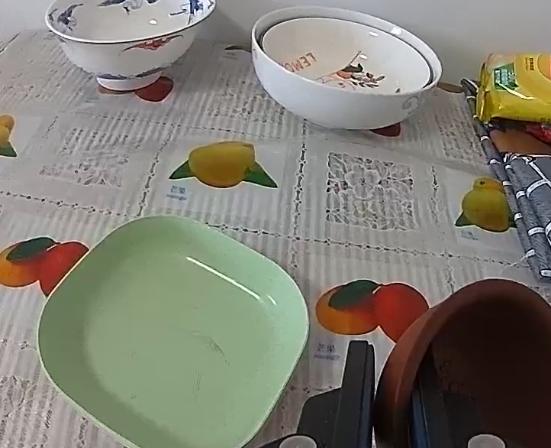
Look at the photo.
Who's closer to the camera, the surface at [91, 29] or the surface at [506, 401]?
Pretty sure it's the surface at [506, 401].

Estimate how far from the lens the surface at [475, 303] is.
I'd say 11.1 cm.

Let me know whether the surface at [457, 186] is farther from the camera than 30 cm.
yep

Q: distance between the surface at [91, 29] and the surface at [475, 303]?
I'd say 51.2 cm.

Please report the distance between the lens and the surface at [57, 328].
24.6 cm or so.

How much is the distance from the surface at [470, 368] to the surface at [57, 328]?
Roughly 22.1 cm.

Say which is more distant from the camera: the surface at [66, 327] or the surface at [470, 368].
The surface at [66, 327].

Give an estimate of the distance between the surface at [66, 327] and the surface at [457, 186].
Looks like 34.5 cm.

